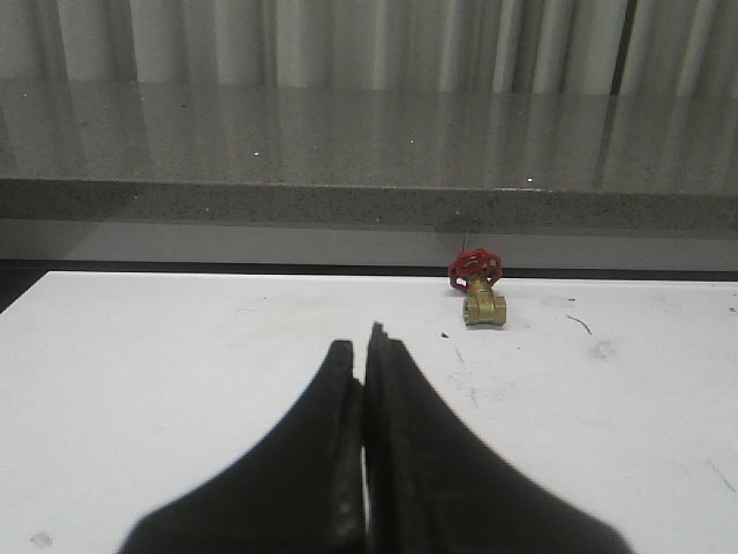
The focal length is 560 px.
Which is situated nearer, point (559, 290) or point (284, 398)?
point (284, 398)

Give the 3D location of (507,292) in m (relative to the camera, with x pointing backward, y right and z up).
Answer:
(-0.556, 0.136, -0.040)

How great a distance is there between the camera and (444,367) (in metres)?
0.441

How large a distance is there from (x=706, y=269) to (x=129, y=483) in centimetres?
55.9

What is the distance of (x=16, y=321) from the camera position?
48.5 centimetres

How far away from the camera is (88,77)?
114.4 centimetres

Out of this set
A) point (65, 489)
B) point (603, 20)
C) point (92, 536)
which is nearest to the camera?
point (92, 536)

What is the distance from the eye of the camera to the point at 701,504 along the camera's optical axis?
1.066 ft

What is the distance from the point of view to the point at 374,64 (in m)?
1.143

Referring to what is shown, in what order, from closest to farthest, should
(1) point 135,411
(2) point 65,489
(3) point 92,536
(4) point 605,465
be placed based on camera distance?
(3) point 92,536
(2) point 65,489
(4) point 605,465
(1) point 135,411

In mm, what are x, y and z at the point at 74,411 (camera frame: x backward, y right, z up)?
(-385, -199, -108)

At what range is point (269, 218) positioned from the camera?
566 mm

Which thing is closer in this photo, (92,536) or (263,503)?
(263,503)

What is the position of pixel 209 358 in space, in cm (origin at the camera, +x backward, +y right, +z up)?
(-44.4, -12.6, -8.4)

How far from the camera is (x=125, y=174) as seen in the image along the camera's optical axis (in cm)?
56.7

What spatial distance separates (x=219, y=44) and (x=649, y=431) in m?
1.038

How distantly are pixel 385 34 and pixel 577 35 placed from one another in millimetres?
388

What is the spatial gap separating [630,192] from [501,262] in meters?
0.138

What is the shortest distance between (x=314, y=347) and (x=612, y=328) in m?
0.262

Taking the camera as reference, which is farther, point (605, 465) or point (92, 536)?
point (605, 465)

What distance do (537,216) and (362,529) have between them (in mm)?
529

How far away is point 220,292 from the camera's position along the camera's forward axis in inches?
21.34

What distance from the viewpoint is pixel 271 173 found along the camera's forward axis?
0.583 m
